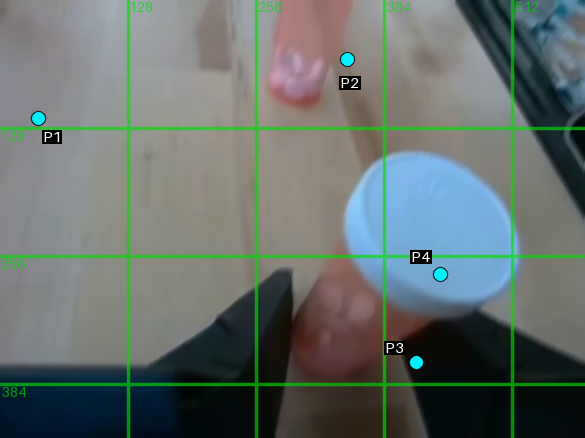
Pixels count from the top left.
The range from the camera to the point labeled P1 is thirteen centimetres.
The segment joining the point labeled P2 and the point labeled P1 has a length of twelve centimetres.
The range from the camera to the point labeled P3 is nine centimetres.
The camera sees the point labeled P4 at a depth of five centimetres.
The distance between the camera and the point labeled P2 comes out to eighteen centimetres.
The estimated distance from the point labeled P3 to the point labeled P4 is four centimetres.
